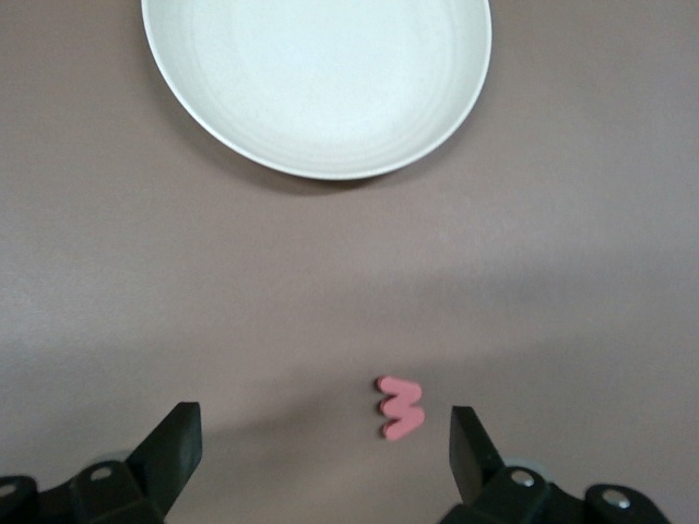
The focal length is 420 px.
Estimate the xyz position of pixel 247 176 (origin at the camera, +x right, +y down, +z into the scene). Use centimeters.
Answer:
(-6.2, -5.3, 24.9)

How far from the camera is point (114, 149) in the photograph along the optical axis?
23.7 centimetres

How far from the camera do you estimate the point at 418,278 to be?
26.3 centimetres

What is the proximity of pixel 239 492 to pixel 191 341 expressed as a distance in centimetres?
8.8

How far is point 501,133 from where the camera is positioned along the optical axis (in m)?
0.28

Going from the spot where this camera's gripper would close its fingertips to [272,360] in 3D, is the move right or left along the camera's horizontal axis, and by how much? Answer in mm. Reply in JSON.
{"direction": "left", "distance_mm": 36}

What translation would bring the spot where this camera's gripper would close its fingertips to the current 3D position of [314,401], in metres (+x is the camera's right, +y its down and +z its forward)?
(-0.012, 0.016, 0.081)

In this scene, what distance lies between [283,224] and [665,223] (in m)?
0.27

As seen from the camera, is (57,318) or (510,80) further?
(510,80)

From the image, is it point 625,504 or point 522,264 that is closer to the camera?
point 625,504

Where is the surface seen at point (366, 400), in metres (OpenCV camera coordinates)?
(0.008, 0.079, 0.250)

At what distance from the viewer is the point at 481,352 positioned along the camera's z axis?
0.27 metres

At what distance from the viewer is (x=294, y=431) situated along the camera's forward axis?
0.792 ft

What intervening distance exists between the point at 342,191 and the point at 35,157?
6.71 inches

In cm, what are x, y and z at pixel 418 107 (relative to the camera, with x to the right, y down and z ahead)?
(4.2, -10.1, 26.8)

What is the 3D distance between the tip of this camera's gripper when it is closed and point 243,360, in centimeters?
9.2

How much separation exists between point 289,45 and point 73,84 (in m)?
0.12

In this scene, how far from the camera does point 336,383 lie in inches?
9.77

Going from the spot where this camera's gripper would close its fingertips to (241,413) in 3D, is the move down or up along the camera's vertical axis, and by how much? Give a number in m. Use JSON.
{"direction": "down", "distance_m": 0.020}

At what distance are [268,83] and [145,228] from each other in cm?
11.2

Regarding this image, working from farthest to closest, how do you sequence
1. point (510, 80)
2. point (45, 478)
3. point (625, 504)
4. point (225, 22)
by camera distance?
point (510, 80), point (225, 22), point (45, 478), point (625, 504)

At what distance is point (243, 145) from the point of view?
0.23 m

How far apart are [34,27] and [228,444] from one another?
25.7cm

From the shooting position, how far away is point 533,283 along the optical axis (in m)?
0.28

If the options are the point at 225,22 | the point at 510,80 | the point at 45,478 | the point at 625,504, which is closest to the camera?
the point at 625,504

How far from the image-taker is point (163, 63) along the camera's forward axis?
0.22 metres

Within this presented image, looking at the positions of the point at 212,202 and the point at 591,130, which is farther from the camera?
the point at 591,130
